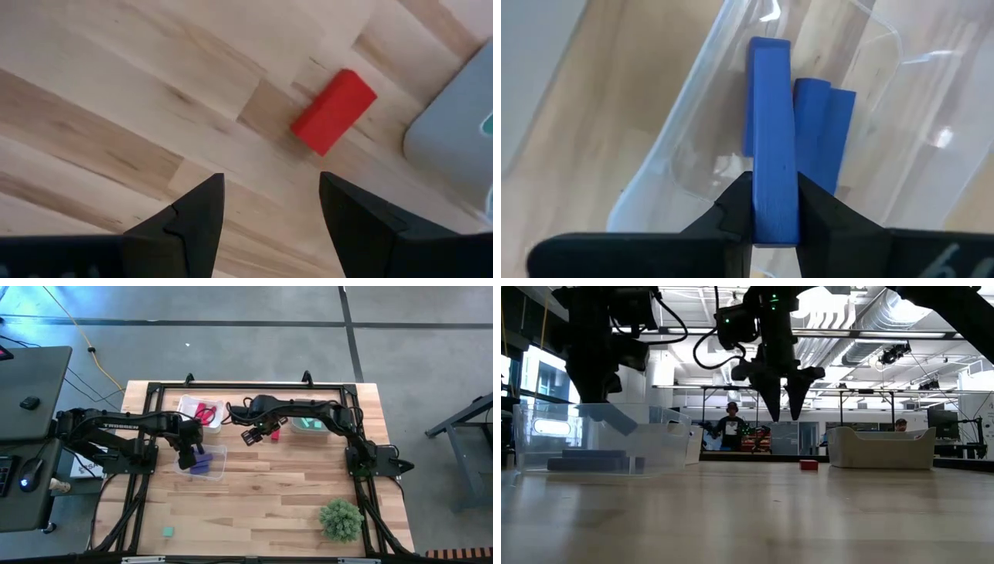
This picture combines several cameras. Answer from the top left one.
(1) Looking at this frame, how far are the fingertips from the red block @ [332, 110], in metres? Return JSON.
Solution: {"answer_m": 0.095}
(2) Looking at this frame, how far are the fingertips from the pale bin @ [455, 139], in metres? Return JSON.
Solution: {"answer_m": 0.142}
